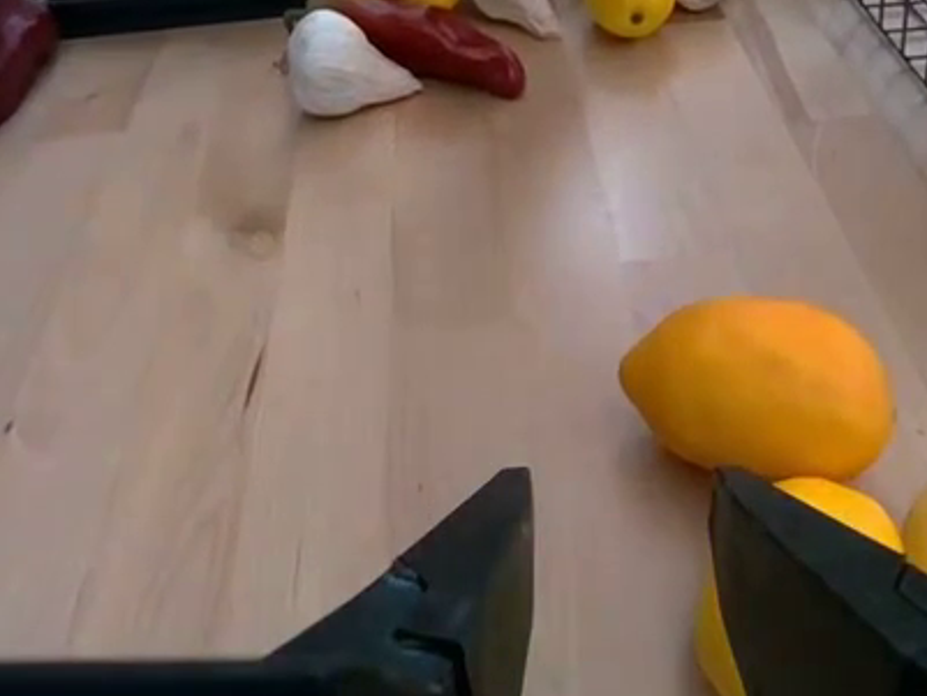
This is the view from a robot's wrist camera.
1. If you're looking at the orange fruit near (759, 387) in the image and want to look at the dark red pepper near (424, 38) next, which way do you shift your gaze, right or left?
left
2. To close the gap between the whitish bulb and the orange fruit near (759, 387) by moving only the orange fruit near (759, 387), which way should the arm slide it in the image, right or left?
left
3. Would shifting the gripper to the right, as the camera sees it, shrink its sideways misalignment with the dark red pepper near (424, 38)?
no
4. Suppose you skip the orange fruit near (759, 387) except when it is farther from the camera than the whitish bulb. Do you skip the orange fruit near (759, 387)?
yes
